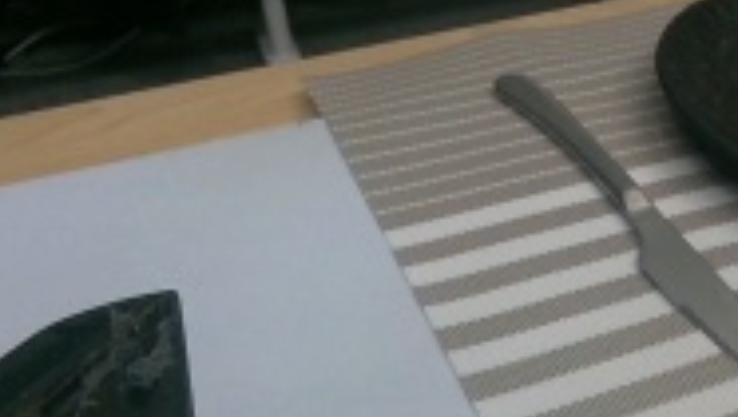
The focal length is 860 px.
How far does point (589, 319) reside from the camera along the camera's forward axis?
0.902 ft

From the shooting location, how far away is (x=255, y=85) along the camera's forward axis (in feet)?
1.520

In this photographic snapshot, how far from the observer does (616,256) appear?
0.299 metres

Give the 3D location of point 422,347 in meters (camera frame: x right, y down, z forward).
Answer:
(0.018, 0.044, 0.275)

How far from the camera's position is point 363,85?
1.396 feet

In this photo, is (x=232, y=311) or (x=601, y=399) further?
(x=232, y=311)

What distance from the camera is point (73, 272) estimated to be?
12.85 inches

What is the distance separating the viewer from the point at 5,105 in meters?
1.773

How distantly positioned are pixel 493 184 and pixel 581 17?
20.2cm

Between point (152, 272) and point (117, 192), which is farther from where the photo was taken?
point (117, 192)

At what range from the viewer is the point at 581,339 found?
26.8cm

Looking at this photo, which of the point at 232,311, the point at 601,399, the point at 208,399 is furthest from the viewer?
the point at 232,311

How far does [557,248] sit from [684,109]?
80mm

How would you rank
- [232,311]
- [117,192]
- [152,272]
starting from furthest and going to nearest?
[117,192] → [152,272] → [232,311]

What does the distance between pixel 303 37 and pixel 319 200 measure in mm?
1601

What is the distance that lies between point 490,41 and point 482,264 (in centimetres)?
18.6

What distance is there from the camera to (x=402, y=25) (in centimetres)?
191.9

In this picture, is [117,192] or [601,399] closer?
[601,399]

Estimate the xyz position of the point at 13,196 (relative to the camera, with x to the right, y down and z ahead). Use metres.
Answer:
(-0.135, -0.003, 0.369)

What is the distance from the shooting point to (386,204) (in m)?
0.338

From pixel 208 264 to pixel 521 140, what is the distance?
13.8cm

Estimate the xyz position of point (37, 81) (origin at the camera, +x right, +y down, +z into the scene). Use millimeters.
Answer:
(-621, -237, 1843)

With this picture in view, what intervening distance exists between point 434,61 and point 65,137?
0.580 feet
